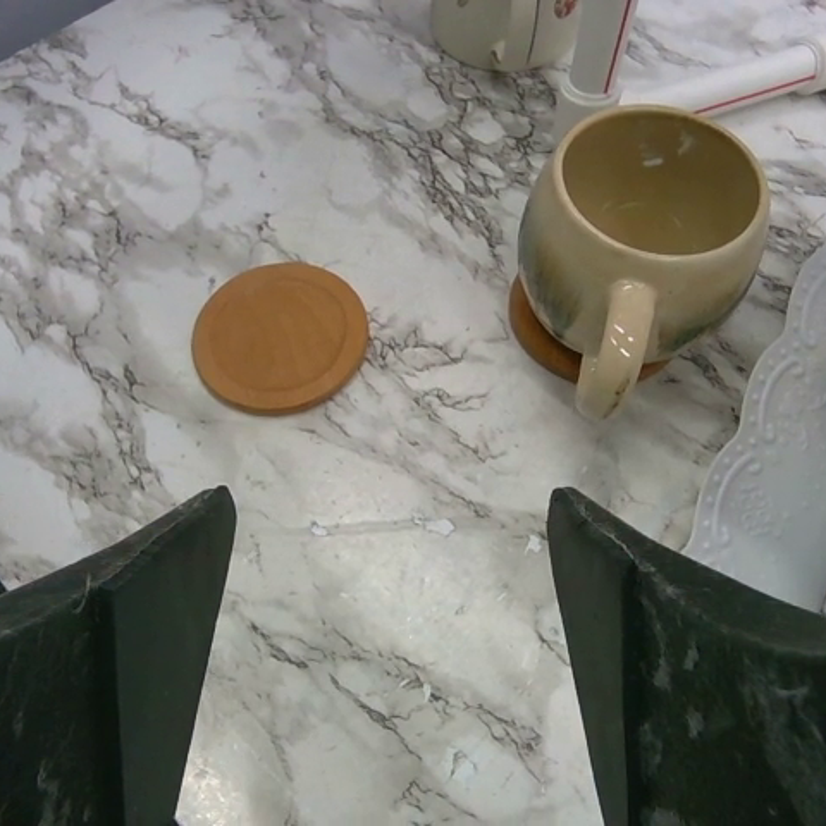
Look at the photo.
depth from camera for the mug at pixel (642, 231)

0.317 m

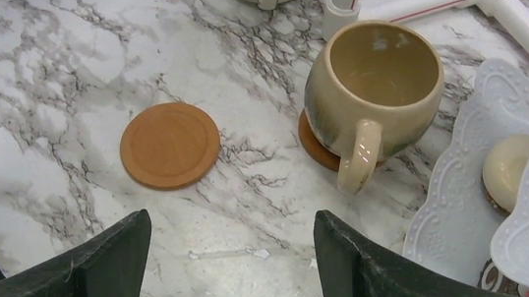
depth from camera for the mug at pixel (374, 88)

0.328 m

